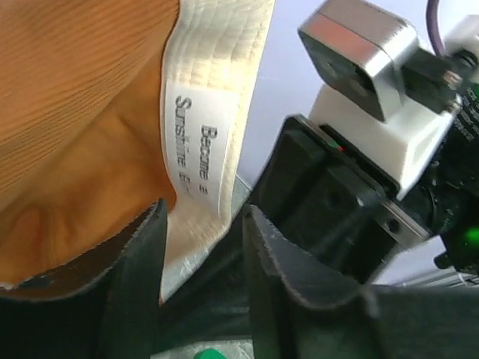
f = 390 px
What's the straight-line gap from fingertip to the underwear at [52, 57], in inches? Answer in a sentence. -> The fingertips are 3.1 inches from the underwear at [52, 57].
